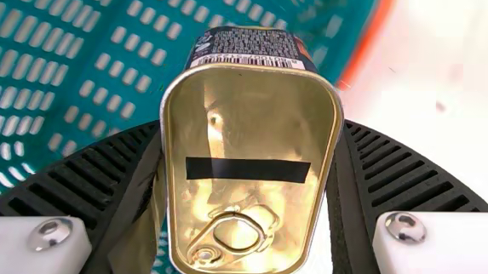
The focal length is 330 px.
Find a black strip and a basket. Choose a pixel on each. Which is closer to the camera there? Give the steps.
Black strip: at (201, 168), depth: about 11.0 cm
Basket: at (94, 44), depth: about 38.4 cm
Depths: 11.0 < 38.4
Closer to the camera: black strip
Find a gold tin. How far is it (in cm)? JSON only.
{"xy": [237, 230], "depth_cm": 11.9}
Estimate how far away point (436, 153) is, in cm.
31.2
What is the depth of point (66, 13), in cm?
31.8
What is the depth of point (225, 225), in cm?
11.8
